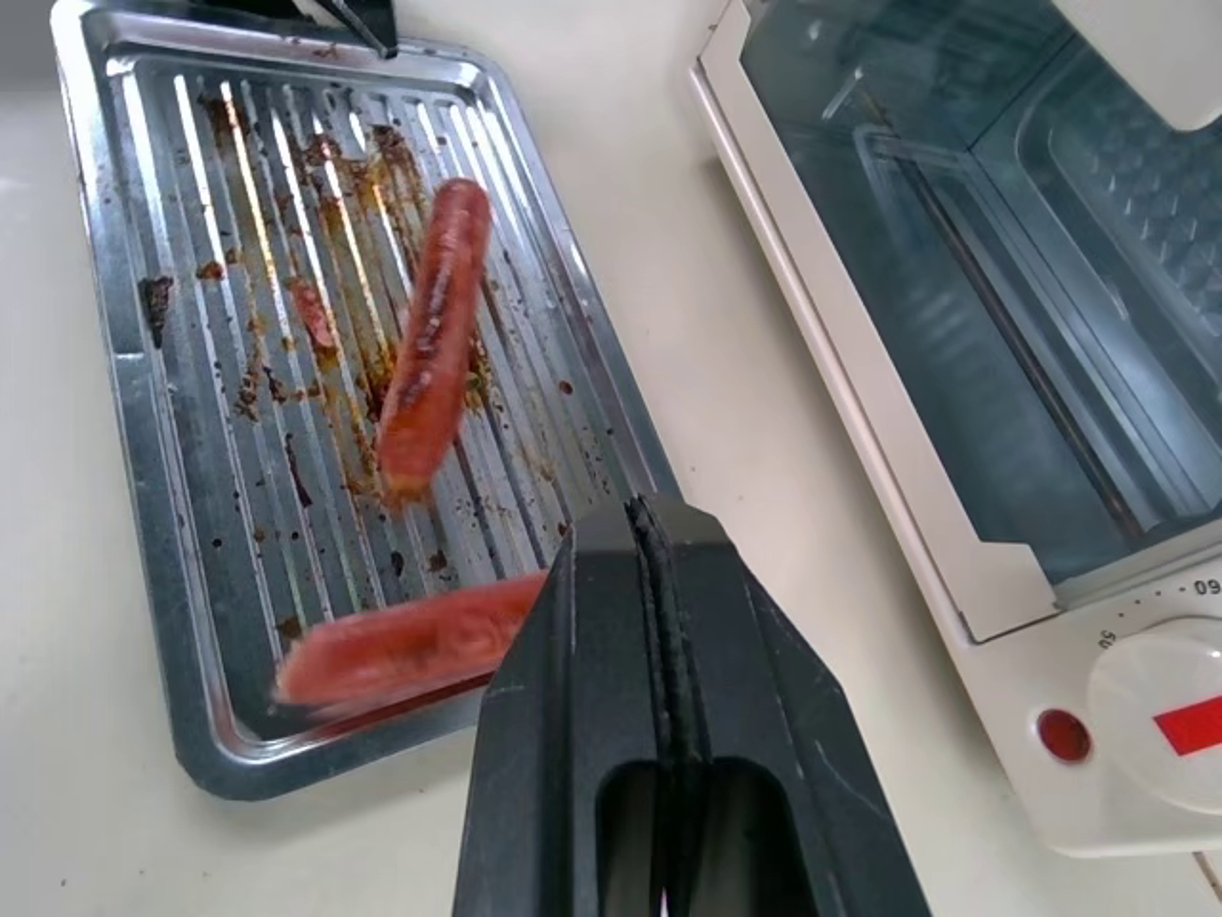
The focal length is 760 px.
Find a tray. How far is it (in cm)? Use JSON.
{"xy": [260, 157], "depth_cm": 25.4}
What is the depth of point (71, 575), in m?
0.19
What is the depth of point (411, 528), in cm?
21.6
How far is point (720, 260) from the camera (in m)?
0.34
